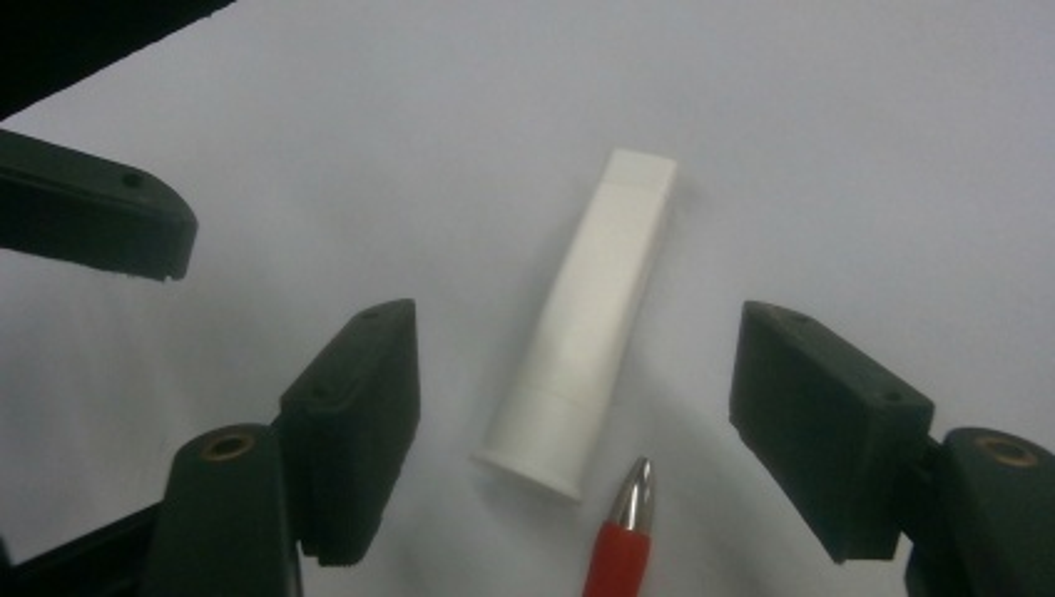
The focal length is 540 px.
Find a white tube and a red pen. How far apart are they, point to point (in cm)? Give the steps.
White tube: pixel (585, 329), depth ≈ 12.6 cm
Red pen: pixel (618, 543), depth ≈ 11.6 cm
Gap in the image plane ≈ 4.6 cm
Depth gap = 12.6 − 11.6 = 1.0 cm
Distance = √(gap in the image plane² + depth gap²) = √(4.6² + 1.0²) = 4.7 cm
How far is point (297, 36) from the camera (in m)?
0.216
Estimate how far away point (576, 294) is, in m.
0.130
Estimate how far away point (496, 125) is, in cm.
18.2
